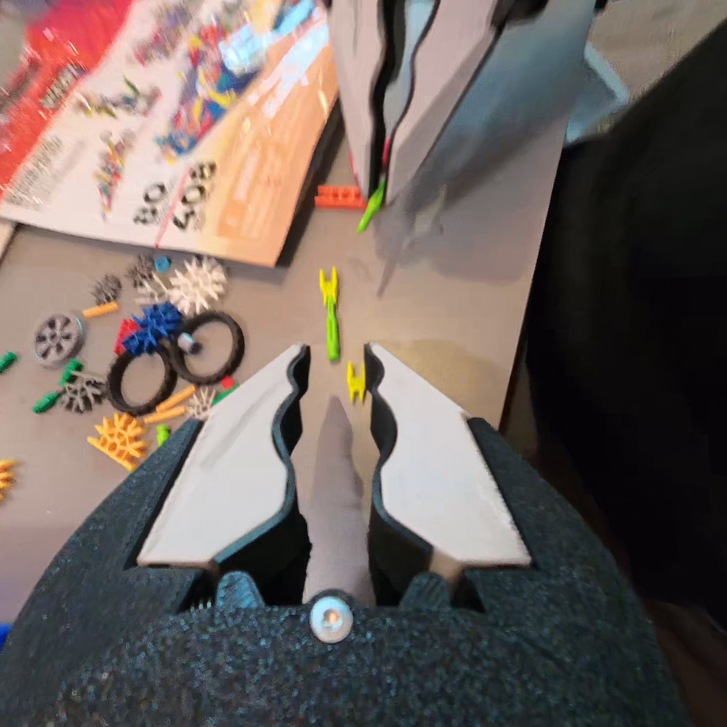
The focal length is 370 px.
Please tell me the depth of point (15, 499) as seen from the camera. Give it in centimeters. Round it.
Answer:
20 centimetres
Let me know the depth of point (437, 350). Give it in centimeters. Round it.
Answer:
18 centimetres
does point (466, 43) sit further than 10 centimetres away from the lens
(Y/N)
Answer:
Y
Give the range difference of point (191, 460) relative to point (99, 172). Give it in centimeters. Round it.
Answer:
-19 centimetres
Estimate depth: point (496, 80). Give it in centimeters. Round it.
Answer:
23 centimetres
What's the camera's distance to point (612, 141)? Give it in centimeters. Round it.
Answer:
20 centimetres
